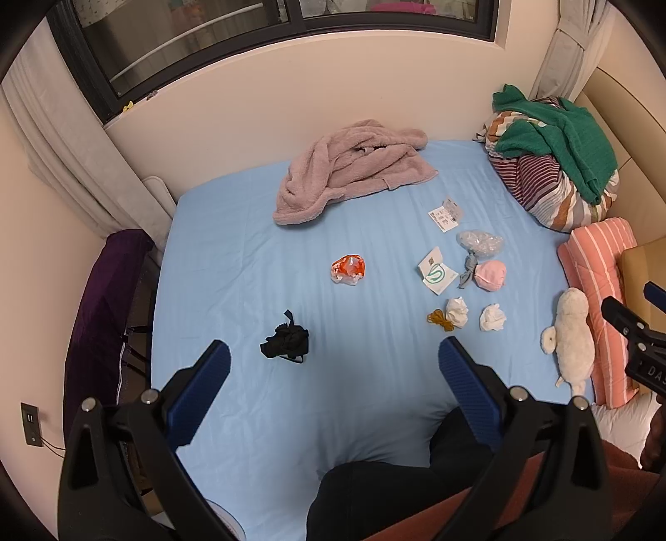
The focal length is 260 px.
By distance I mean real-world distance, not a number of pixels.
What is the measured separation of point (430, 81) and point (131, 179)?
3.904ft

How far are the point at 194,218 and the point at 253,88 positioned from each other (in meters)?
0.544

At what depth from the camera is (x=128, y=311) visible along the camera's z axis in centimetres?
73.4

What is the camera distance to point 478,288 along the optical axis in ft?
2.108

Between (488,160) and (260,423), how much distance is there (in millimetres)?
1239

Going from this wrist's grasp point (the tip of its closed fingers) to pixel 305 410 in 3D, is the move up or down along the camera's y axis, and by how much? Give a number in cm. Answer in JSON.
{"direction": "down", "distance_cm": 31.2}

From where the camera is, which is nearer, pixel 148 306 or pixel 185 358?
pixel 185 358

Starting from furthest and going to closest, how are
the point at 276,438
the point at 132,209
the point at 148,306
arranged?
1. the point at 148,306
2. the point at 132,209
3. the point at 276,438

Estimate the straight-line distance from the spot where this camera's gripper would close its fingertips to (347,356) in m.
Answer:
0.514

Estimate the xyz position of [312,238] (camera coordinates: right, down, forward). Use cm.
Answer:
(-6.7, -9.9, 77.1)

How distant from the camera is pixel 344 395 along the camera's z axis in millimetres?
570

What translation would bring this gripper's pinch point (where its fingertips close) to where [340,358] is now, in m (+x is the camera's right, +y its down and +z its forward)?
(0.015, 0.183, 0.480)

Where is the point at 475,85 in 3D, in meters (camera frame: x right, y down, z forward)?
(0.550, -0.722, 0.682)

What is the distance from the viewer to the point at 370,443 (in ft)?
1.679

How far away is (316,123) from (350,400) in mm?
912

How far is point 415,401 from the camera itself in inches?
21.37

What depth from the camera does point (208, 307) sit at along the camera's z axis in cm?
71.0

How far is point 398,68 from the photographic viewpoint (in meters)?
0.646

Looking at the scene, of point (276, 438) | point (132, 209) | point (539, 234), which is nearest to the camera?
point (276, 438)

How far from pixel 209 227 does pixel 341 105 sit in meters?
0.654

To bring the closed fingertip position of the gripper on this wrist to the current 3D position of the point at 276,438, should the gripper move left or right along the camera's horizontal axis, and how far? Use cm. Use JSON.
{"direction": "left", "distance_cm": 14.8}

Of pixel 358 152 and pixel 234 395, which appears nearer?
pixel 234 395

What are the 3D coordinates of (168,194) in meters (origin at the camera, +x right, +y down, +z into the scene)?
(-0.742, -0.339, 0.926)

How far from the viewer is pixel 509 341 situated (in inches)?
22.19

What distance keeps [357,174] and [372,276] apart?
1.143 feet

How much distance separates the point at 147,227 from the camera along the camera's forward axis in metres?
0.871

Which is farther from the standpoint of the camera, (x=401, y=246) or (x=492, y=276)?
(x=401, y=246)
